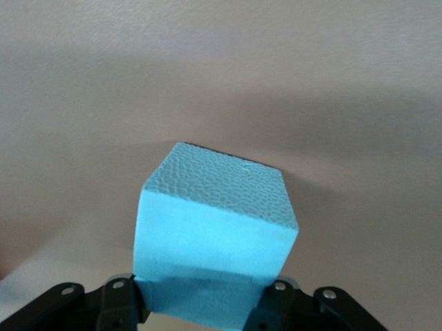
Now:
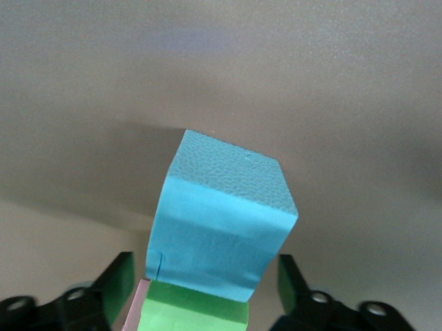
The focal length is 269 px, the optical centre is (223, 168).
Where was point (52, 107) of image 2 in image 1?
out of view
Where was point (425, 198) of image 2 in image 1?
out of view
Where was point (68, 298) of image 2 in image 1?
on the gripper
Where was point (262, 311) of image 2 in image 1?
out of view
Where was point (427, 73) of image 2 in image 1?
out of view
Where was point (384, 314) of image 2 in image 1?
on the gripper
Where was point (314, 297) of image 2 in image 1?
on the gripper
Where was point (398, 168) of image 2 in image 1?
out of view
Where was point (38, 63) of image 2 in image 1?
out of view
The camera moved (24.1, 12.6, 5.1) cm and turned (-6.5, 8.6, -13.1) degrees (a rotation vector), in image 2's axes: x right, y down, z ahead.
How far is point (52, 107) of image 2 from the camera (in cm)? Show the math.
Match in image 1: out of view, so can't triangulate
Depth ≈ 15.3 cm
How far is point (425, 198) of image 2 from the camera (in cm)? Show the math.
Match in image 1: out of view, so can't triangulate
Depth ≈ 17.2 cm
